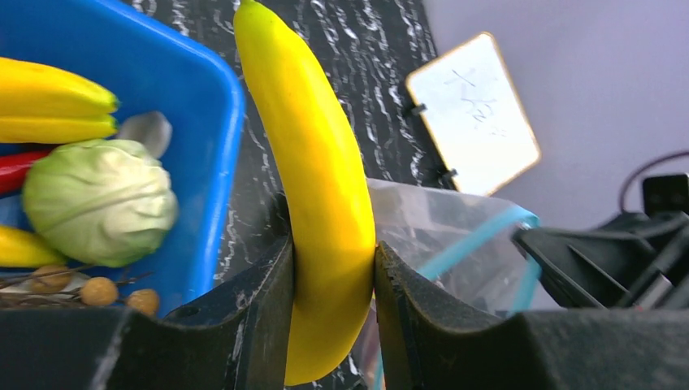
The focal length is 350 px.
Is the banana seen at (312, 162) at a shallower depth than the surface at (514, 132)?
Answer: yes
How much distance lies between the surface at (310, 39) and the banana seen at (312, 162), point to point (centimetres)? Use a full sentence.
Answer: A string stretched from the surface at (310, 39) to the banana seen at (312, 162) would measure 49 cm.
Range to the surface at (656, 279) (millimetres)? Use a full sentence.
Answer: The z-distance from the camera to the surface at (656, 279) is 244 mm.
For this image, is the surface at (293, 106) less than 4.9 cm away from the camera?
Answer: no
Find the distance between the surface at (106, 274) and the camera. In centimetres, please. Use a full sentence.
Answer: The surface at (106, 274) has a depth from the camera of 27 cm.
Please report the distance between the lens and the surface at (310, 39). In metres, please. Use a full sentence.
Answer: Along the camera's viewing axis, the surface at (310, 39) is 0.55 m out.
